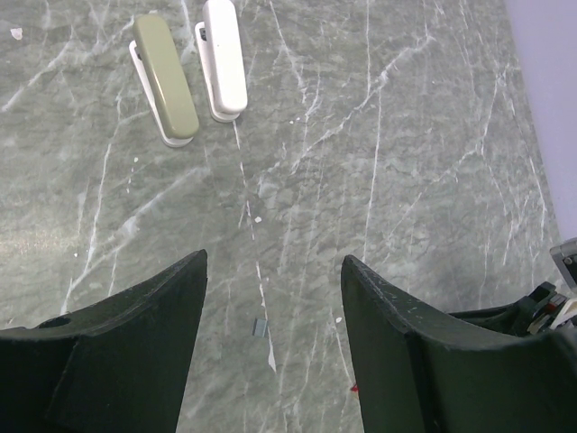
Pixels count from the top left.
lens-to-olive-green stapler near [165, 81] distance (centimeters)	29
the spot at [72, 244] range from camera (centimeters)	28
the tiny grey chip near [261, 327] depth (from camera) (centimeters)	35
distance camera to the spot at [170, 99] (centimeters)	30
